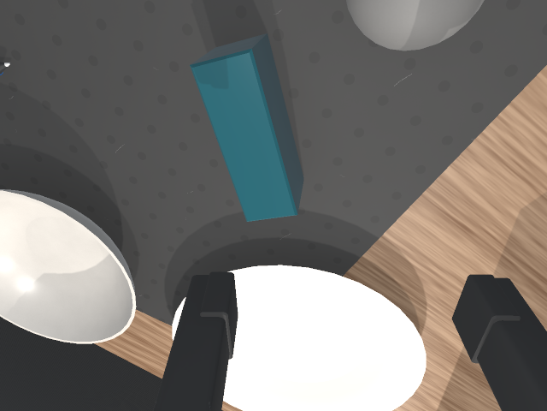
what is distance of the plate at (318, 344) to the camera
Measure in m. Its depth is about 0.378 metres.
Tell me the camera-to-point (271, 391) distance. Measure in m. Roughly 0.427 metres from the viewpoint.
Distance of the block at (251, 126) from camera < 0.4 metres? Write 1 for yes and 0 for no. 1
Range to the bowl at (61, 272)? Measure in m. Close to 0.379 metres.
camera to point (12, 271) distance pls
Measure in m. Looks like 0.372 metres.
